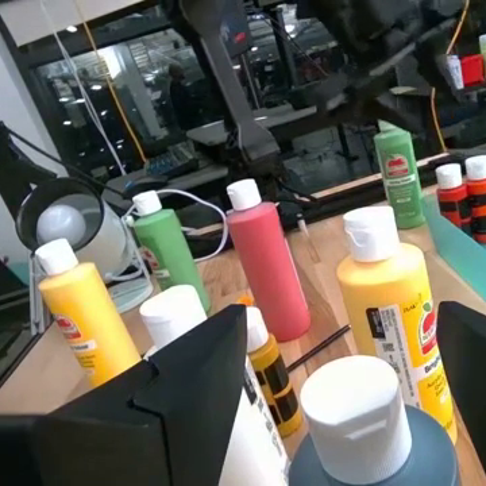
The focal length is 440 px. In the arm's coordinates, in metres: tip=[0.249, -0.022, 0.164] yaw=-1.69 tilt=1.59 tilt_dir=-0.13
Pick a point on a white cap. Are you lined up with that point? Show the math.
White cap: pixel (351, 402)
Spot straight below the gripper: (381, 420)
Offset right in the picture ~ -0.008 m
Offset up in the picture ~ 0.005 m
Picture right, in the arm's axes = (cos(yaw), sin(yaw)) = (cos(-1.69), sin(-1.69)) = (-0.119, -0.993)
Picture up, in the arm's axes = (-sin(yaw), cos(yaw)) = (0.993, -0.119)
Move = offset right * picture right + offset up * picture up = -0.008 * (-0.119, -0.993) + 0.005 * (0.993, -0.119) = (0.006, 0.007) m
Goal = tip + move = (0.249, -0.022) + (0.006, 0.007) = (0.255, -0.015) m
Length of the move = sqrt(0.006**2 + 0.007**2) = 0.009 m
Lined up (within 0.02 m)? 0.009 < 0.02, so yes
